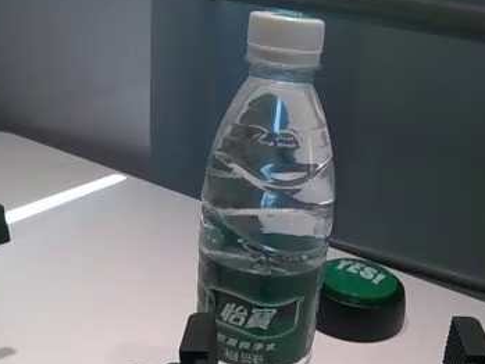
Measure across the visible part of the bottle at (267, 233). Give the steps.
Actual span ≈ 6.0 cm
Edges: (199, 230), (328, 236)
Span in the image = √((328 - 199)² + (236 - 230)²) = 129 px
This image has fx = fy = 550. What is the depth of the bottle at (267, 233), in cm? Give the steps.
Depth = focal length × actual span / span in the image = 550 × 6.0 / 129 = 25.6 cm
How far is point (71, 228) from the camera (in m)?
0.525
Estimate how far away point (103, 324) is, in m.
0.396
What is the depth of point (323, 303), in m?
0.418
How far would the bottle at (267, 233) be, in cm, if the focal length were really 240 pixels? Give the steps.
Depth = focal length × actual span / span in the image = 240 × 6.0 / 129 = 11.2 cm
